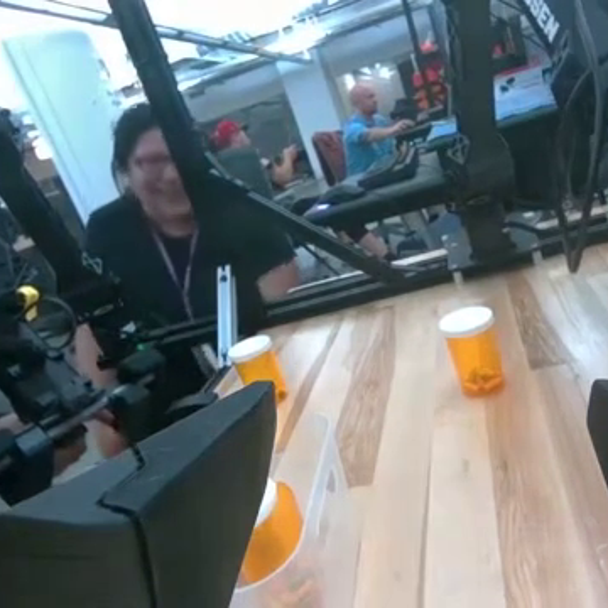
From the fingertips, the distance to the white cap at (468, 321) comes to 348 millimeters.
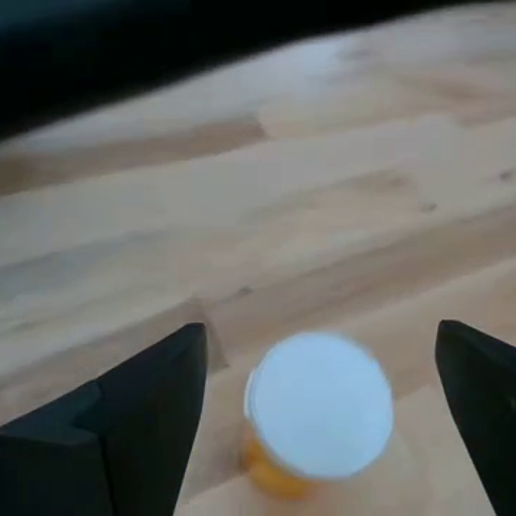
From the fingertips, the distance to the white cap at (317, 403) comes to 41 millimeters.
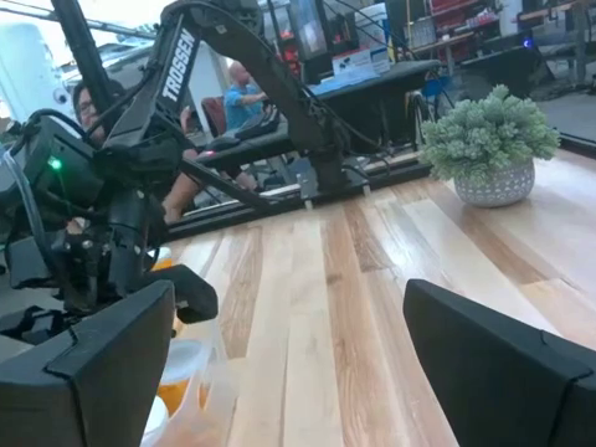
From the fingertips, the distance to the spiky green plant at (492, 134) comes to 447 millimeters.
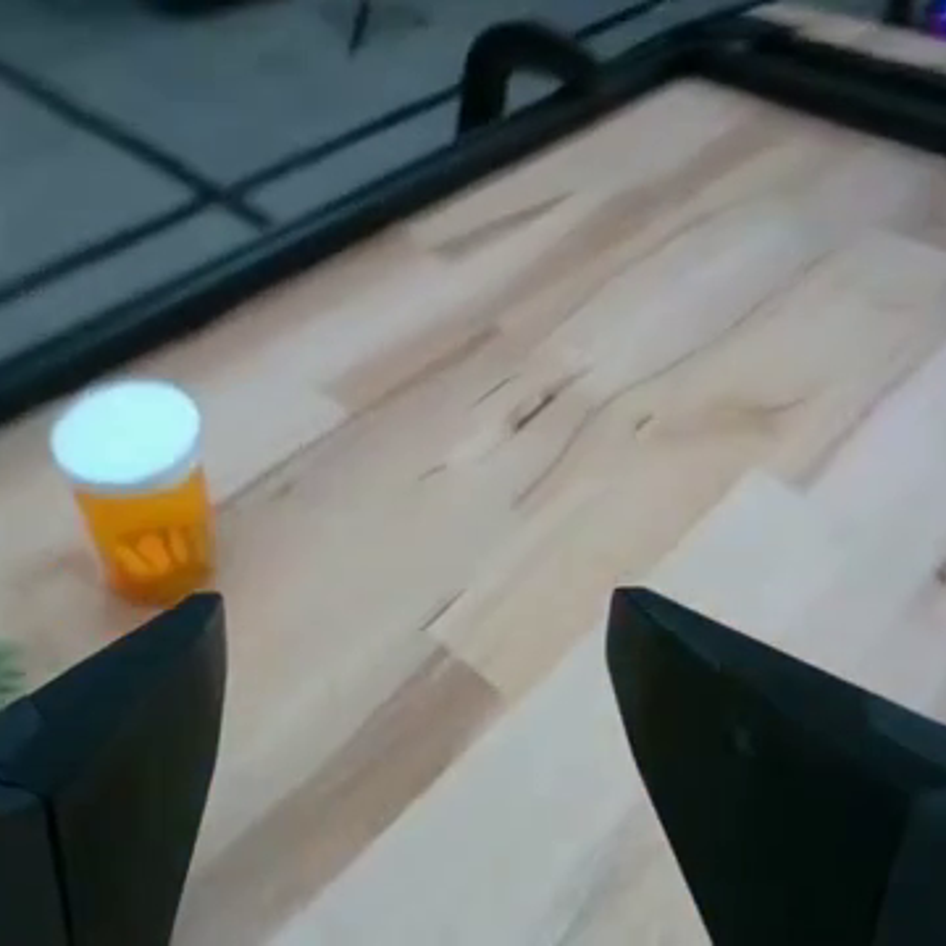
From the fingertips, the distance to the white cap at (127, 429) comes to 172 millimeters.
